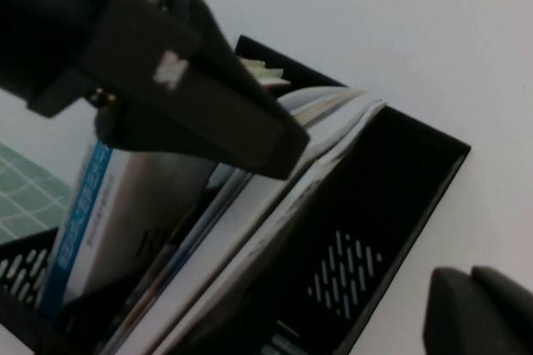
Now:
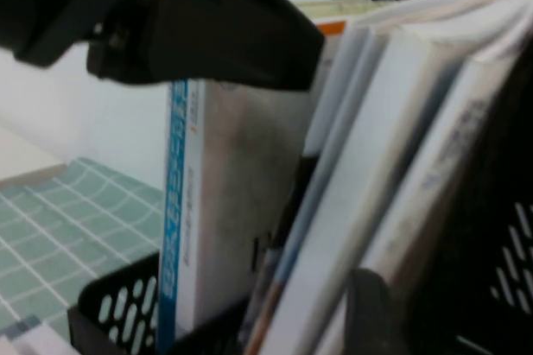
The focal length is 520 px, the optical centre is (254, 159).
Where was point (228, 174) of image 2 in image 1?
[139, 183]
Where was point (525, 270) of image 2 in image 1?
[333, 278]
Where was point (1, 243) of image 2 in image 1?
out of view
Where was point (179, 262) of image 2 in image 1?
[81, 242]
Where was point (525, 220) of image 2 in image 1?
[340, 243]
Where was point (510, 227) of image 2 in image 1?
[329, 247]
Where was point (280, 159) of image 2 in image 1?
[178, 175]
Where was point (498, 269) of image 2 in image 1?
[315, 274]
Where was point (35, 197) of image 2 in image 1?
out of view
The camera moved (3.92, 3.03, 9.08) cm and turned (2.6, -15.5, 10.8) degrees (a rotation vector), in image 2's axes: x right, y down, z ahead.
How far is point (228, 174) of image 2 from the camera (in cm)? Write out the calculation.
Same point in image 1: (139, 183)
Lens distortion: small
With the camera's turn undone = (139, 183) rotated by (-2.6, 15.5, -10.8) degrees = (289, 214)
Shift in x = 289 - 228 = 61 px
Pixels from centre = 289 - 254 = 35 px
Depth = (focal length × move right - pixels from centre × move ahead) / shift = (520 × 3.92 - 35 × 9.08) / 61 = (2038.4 - 317.8) / 61 = 1720.6 / 61 = 28.2 cm
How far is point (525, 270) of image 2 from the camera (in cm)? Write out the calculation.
Same point in image 1: (333, 278)
Lens distortion: small
With the camera's turn undone = (333, 278) rotated by (-2.6, 15.5, -10.8) degrees = (515, 282)
Shift in y = 282 - 270 = 12 px
Pixels from centre = 282 - 159 = 123 px
Depth = (focal length × move down - pixels from centre × move ahead) / shift = (520 × 3.03 - 123 × 9.08) / 12 = (1575.6 - 1116.84) / 12 = 458.76 / 12 = 38.2 cm
